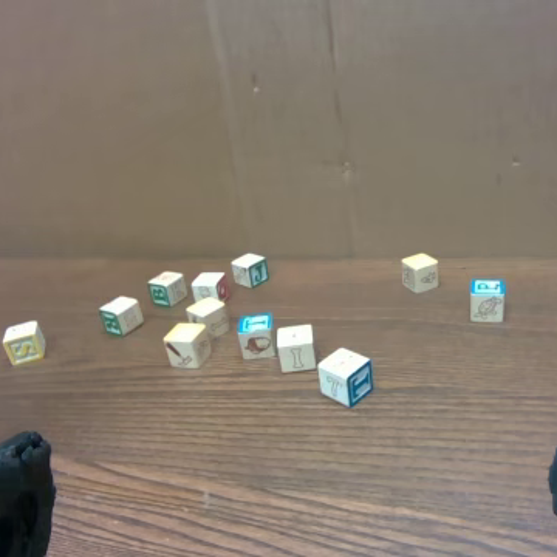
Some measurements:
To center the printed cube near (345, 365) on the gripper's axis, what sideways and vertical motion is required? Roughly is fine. 2 centimetres to the right, then 15 centimetres down.
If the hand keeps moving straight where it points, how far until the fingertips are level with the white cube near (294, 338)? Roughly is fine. Roughly 30 centimetres.
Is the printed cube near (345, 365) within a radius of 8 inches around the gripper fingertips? No.
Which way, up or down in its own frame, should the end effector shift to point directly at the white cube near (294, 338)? Down.
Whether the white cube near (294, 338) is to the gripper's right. No.
